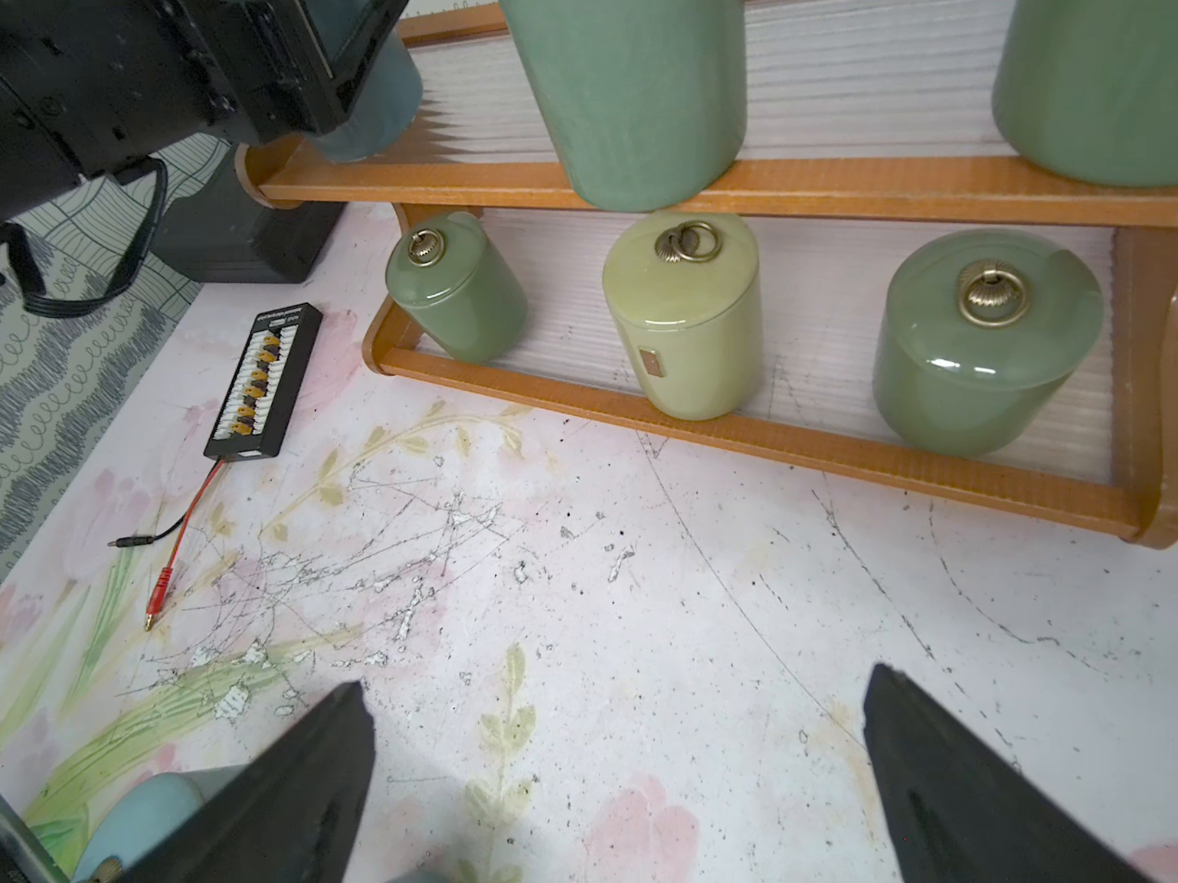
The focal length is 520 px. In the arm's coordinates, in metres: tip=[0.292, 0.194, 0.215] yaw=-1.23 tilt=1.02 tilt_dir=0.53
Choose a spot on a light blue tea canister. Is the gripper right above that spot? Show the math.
Light blue tea canister: at (383, 99)
Where the gripper would land: (731, 727)
Offset right in the image ≈ -0.140 m
Offset up in the image ≈ 0.272 m
Image right, in the arm's axes = (cos(yaw), sin(yaw)) = (cos(-1.23), sin(-1.23)) = (0.334, -0.942)
Image up, in the arm's axes = (-sin(yaw), cos(yaw)) = (0.942, 0.334)
Move = offset right · image right + offset up · image up = -0.140 · (0.334, -0.942) + 0.272 · (0.942, 0.334) = (0.209, 0.223) m
Goal = tip + move = (0.292, 0.194) + (0.209, 0.223) = (0.501, 0.417) m
Length of the move = √(0.209² + 0.223²) = 0.306 m
Lined up (within 0.02 m)? 0.306 ≥ 0.02, so no
